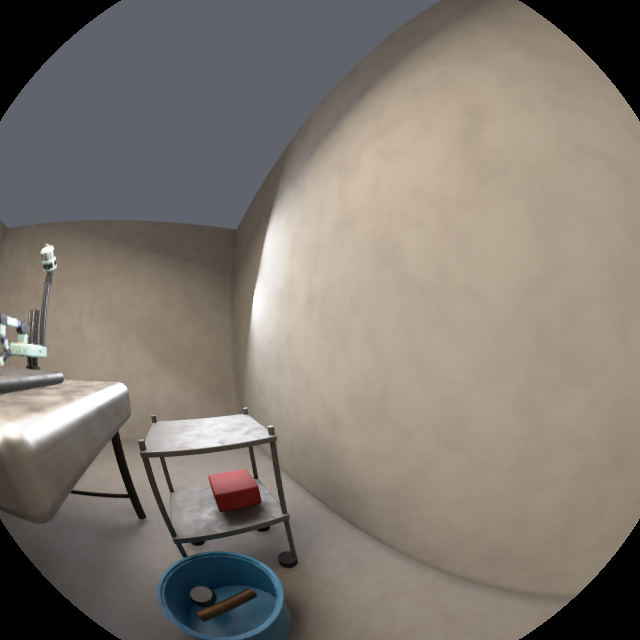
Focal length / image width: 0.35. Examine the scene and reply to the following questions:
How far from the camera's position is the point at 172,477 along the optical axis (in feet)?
3.88

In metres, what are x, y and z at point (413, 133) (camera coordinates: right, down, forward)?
(0.345, -0.689, 0.589)

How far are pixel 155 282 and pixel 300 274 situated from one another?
2.02 meters

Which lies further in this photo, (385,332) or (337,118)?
(337,118)

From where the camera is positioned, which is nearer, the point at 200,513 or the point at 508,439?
the point at 508,439

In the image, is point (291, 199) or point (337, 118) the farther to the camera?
point (291, 199)

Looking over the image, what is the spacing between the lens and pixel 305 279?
120.8cm

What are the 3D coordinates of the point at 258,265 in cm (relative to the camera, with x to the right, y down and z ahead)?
(-53.6, -47.5, 189.4)

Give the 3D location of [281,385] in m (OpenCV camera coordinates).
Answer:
(-0.257, 0.438, 1.460)

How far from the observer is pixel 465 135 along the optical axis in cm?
43.2

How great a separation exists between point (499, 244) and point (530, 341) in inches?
9.80

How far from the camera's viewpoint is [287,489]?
1220 mm

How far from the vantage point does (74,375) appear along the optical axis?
1.39 meters

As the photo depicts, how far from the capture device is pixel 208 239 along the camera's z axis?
2.57 metres

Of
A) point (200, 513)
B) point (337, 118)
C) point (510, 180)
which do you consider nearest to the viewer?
point (510, 180)

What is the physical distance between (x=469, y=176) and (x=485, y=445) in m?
0.75

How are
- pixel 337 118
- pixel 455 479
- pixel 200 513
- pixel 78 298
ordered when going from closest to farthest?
1. pixel 455 479
2. pixel 200 513
3. pixel 337 118
4. pixel 78 298

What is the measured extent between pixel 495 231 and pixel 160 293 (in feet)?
9.42

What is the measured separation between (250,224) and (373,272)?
190.6 cm

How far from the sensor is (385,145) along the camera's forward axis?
0.71 meters

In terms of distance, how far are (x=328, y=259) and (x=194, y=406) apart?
88.81 inches

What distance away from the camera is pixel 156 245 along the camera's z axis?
7.128 ft

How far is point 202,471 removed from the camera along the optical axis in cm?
137.1
